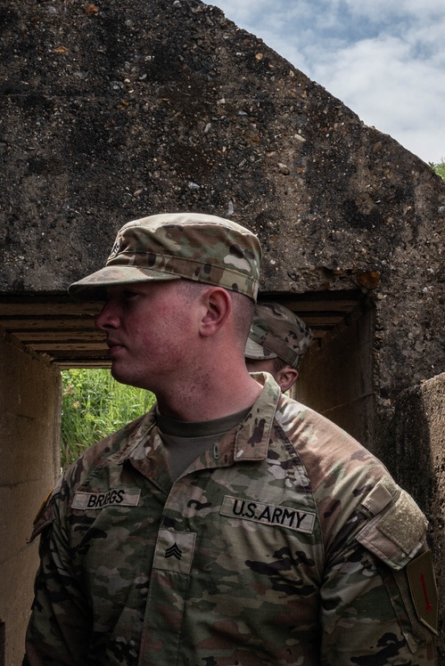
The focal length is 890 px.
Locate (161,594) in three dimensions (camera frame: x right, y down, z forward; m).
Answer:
(-0.12, 0.50, 1.70)

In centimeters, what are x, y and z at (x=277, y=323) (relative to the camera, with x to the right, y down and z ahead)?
(20, -3, 324)

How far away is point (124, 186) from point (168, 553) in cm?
154

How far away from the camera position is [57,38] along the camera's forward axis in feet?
9.86

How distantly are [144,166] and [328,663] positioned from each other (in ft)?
5.99

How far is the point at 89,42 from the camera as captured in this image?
302 cm

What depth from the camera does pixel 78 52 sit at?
3006 millimetres

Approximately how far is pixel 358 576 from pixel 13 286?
166 centimetres

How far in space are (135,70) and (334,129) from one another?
70cm

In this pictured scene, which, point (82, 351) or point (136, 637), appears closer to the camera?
point (136, 637)

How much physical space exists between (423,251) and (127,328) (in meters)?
1.43

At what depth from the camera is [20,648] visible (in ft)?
14.2

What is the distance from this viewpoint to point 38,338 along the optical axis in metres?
4.16

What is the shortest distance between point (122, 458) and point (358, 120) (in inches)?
66.4

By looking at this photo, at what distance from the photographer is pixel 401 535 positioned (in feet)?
5.35

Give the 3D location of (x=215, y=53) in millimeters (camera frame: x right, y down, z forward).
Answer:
(-23, -958, 3048)

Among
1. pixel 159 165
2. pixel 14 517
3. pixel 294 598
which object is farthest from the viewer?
pixel 14 517

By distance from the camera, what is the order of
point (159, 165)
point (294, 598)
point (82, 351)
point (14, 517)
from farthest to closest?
point (82, 351) → point (14, 517) → point (159, 165) → point (294, 598)

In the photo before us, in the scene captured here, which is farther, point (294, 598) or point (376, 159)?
point (376, 159)

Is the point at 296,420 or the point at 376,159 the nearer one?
the point at 296,420

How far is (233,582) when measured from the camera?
5.49 ft

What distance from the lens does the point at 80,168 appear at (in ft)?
9.65

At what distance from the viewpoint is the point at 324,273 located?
117 inches
